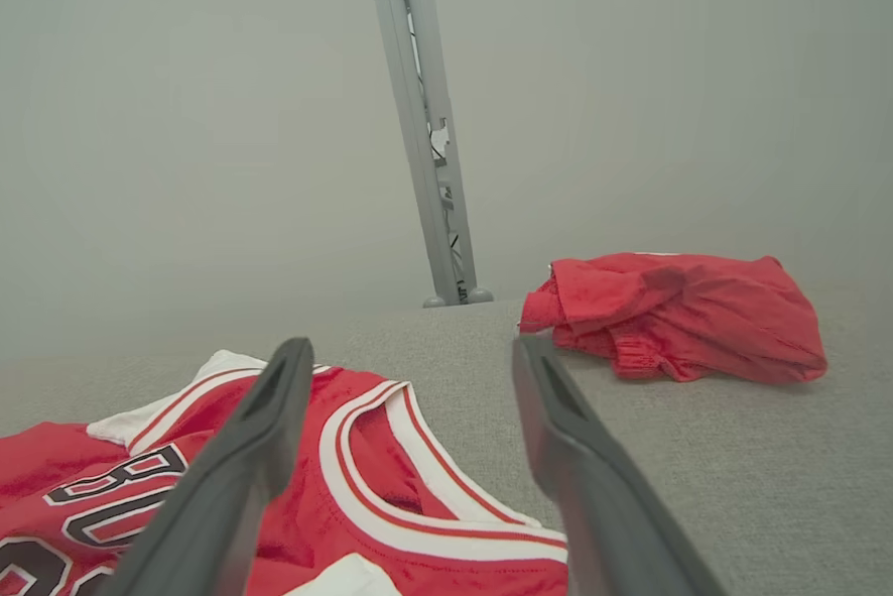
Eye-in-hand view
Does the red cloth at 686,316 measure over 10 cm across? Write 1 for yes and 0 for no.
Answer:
0
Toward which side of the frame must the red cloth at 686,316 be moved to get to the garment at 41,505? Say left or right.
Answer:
left
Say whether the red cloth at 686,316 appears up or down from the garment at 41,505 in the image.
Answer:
up
